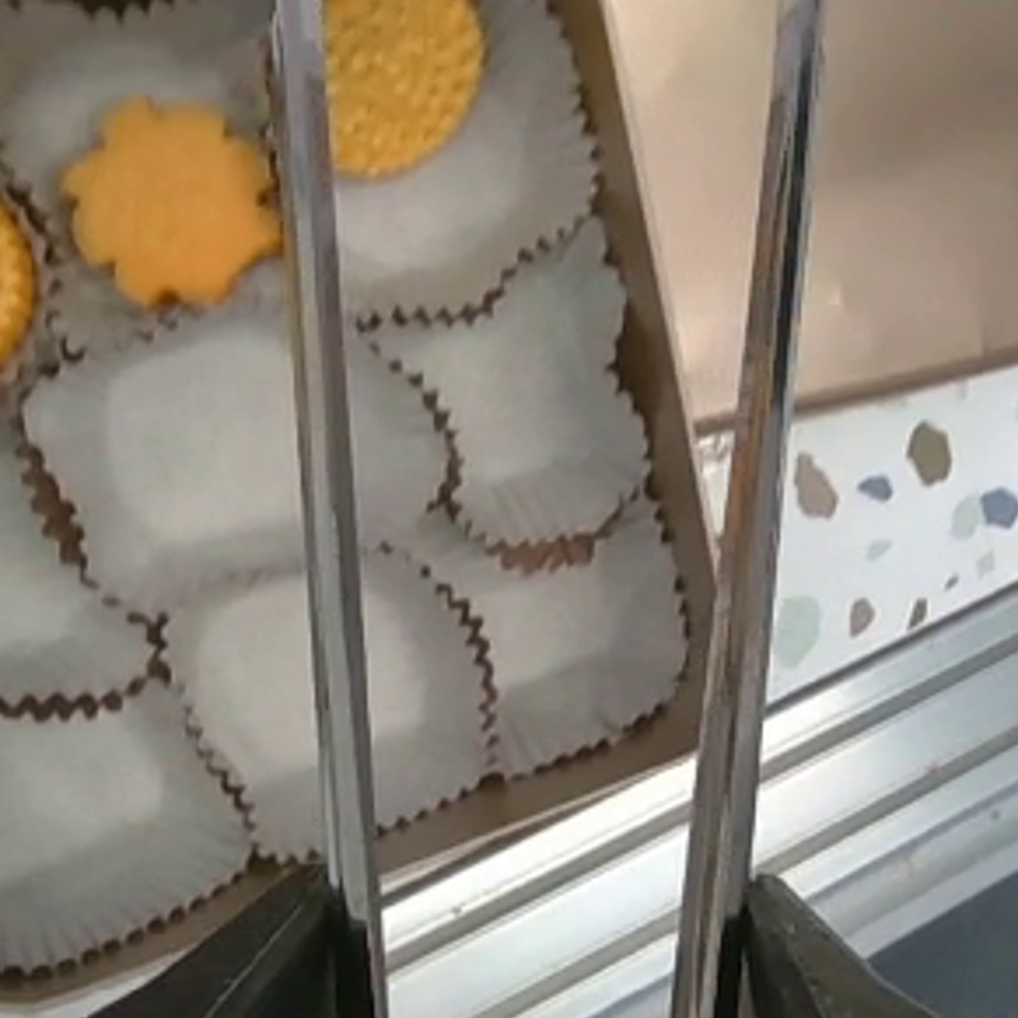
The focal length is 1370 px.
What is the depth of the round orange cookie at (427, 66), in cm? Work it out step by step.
Real span ≈ 3.4 cm
Edge pixels: (330, 66), (481, 66)
Apparent span = 481 − 330 = 151 px
Depth = focal length × real span / apparent span = 1370 × 3.4 / 151 = 30.8 cm
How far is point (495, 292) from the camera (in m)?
0.309
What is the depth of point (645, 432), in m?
0.326
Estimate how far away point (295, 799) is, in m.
0.325
